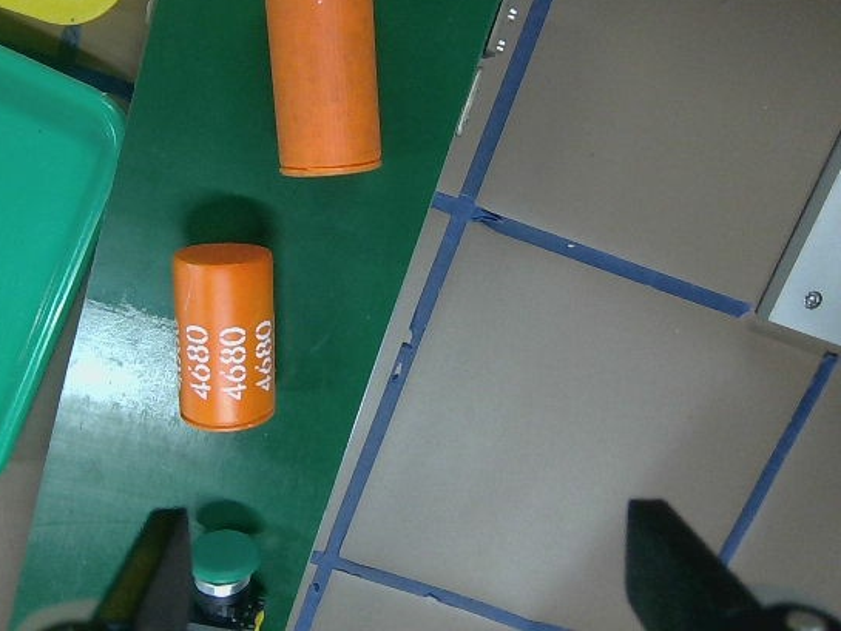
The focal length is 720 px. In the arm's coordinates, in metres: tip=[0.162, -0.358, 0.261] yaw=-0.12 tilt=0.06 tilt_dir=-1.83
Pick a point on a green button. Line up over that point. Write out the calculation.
Green button: pixel (226, 554)
Spot straight below the gripper: (378, 309)
Error right in the image ~ -0.080 m
Error up in the image ~ -0.127 m
Image right, in the arm's axes = (cos(yaw), sin(yaw)) = (cos(-0.12), sin(-0.12)) = (0.993, -0.120)
Image up, in the arm's axes = (-sin(yaw), cos(yaw)) = (0.120, 0.993)
Move = error right * image right + error up * image up = -0.080 * (0.993, -0.120) + (-0.127) * (0.120, 0.993) = (-0.095, -0.117) m
Goal = tip + move = (0.162, -0.358) + (-0.095, -0.117) = (0.067, -0.475) m
Length of the move = sqrt((-0.095)**2 + (-0.117)**2) = 0.151 m
Lined up already (within 0.02 m)? 0.151 >= 0.02, so no
